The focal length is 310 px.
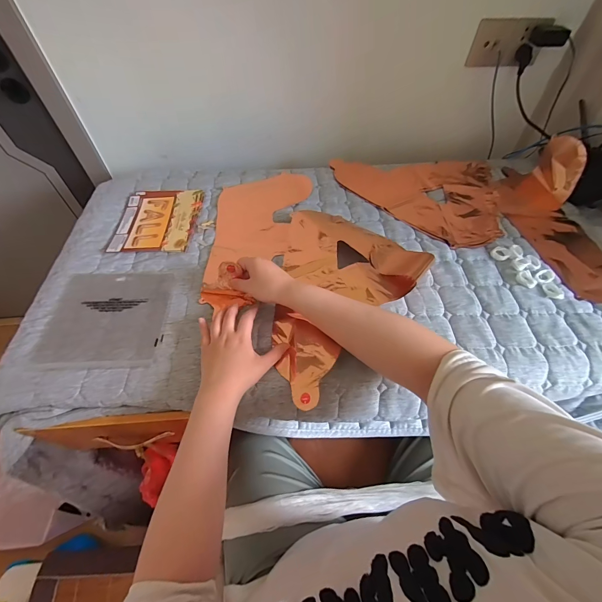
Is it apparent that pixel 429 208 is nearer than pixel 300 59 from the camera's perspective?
Yes

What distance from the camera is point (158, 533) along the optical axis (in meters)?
0.350

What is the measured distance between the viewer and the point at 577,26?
2.261 feet

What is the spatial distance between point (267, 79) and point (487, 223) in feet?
2.331

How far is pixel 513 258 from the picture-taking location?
1.942 feet

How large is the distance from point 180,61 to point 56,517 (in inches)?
51.47

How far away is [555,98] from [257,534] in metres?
1.170

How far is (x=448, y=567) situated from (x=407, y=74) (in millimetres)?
1062

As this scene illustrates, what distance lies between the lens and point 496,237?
621 mm

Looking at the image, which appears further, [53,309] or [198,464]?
[53,309]

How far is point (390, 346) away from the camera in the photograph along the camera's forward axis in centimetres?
41.1

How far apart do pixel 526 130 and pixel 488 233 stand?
0.472m

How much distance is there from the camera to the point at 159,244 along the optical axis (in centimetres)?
64.2

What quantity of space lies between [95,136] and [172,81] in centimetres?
26.0

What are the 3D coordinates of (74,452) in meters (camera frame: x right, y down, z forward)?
(-0.430, 0.288, 0.582)

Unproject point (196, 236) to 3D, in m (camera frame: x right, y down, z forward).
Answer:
(-0.224, -0.139, 0.659)

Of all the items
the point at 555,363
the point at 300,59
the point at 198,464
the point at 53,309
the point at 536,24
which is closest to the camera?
the point at 198,464

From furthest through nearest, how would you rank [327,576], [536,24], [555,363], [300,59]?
[300,59] > [536,24] > [555,363] > [327,576]

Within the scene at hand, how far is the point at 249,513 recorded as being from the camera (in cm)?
53.9

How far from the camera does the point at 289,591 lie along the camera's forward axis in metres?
0.281

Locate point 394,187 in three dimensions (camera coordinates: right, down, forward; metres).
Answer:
(0.228, -0.277, 0.749)

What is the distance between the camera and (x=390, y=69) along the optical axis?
2.863ft

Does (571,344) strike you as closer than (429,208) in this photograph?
Yes
